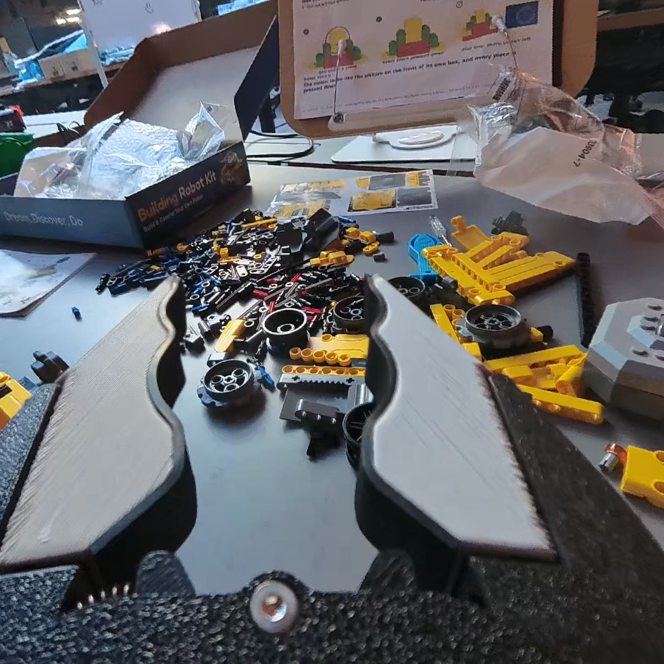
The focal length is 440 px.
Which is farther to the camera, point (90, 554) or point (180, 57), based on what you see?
point (180, 57)

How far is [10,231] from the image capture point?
53.4 centimetres

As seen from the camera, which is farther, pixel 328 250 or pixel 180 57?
pixel 180 57

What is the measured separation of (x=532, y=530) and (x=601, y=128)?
40.1 centimetres

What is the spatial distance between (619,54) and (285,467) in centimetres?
177.5

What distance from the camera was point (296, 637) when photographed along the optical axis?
0.051m

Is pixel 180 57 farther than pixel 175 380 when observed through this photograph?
Yes

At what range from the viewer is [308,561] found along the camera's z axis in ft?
0.602

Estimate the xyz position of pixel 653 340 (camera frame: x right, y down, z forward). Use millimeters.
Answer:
(141, 4, 218)

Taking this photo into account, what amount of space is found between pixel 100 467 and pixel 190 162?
1.848ft

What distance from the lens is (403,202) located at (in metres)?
0.486

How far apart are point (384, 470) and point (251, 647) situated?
34 millimetres

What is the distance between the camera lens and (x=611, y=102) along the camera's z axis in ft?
6.729

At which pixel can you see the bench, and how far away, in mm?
[265,510], 203 mm

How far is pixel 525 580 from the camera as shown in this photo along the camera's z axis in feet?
0.206

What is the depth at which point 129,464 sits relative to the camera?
0.070 m

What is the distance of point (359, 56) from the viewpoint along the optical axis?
0.528 metres

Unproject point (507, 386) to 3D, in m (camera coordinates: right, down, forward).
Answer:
(0.035, 0.011, 0.097)
